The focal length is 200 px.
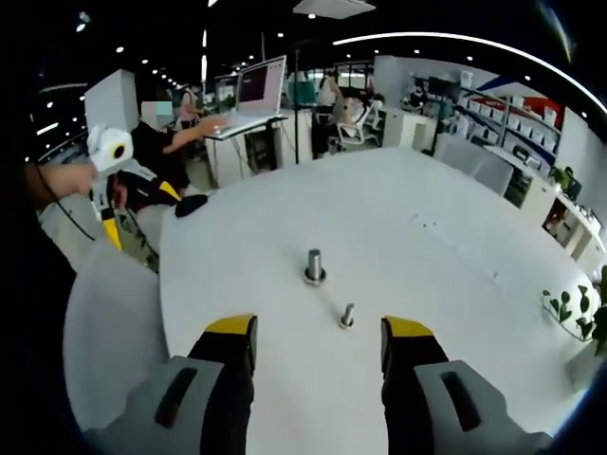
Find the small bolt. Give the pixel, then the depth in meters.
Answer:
(348, 316), 0.243 meters

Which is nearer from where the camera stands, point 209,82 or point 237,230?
point 237,230

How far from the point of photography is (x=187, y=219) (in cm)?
47.9

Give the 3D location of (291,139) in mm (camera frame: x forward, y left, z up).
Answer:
(1963, 204, 973)

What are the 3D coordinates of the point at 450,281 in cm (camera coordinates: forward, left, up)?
(31.2, -26.9, -9.4)

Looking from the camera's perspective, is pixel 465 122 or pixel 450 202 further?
pixel 465 122

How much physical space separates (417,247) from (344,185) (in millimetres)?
301

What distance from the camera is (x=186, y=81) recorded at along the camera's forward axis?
2708 millimetres

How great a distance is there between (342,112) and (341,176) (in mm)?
1845

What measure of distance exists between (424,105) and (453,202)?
3.766 meters

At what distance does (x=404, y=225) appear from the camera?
1.455ft

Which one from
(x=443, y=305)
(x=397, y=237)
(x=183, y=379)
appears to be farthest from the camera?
(x=397, y=237)

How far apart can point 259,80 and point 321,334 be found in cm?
88.7

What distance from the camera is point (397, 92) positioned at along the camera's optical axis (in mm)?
3141

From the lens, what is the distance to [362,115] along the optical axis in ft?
6.543

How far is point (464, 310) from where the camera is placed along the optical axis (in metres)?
0.260

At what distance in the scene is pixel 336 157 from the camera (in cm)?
78.6

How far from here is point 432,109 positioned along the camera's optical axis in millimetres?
2811

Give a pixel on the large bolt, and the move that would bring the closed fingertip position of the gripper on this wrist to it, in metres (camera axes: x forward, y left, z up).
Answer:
[313, 266], offset (0.176, 0.000, 0.009)
